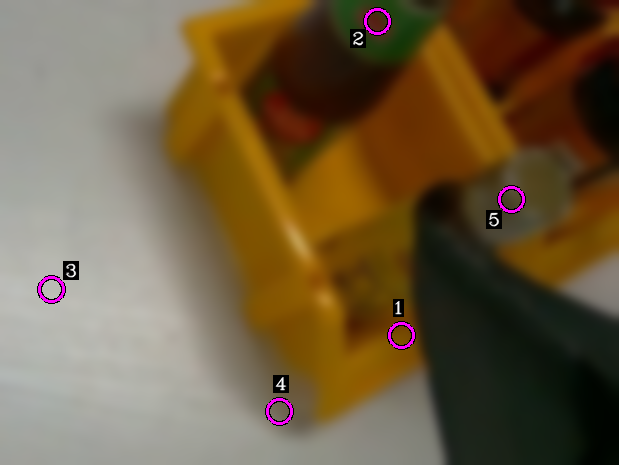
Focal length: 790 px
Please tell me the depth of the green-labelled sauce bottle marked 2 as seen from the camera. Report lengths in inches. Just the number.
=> 11.0
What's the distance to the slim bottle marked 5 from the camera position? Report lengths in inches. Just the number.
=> 10.7
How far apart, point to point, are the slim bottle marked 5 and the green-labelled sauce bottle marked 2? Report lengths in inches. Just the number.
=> 3.0
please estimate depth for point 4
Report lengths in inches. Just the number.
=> 14.8
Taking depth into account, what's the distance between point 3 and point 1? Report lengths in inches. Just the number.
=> 6.2
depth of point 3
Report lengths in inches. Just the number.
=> 13.7
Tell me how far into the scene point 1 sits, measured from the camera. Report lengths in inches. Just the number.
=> 14.3
